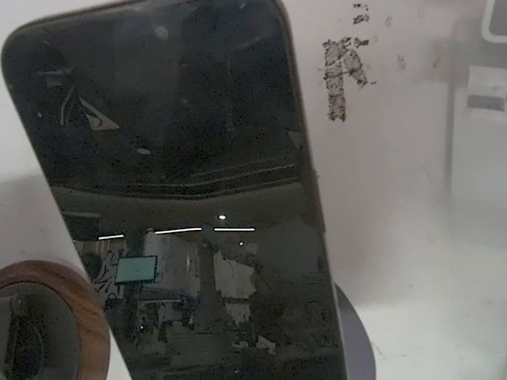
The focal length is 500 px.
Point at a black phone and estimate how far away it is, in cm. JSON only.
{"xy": [151, 86], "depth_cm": 11.8}
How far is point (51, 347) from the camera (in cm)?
25.4
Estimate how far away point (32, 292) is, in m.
0.264
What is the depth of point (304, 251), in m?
0.134
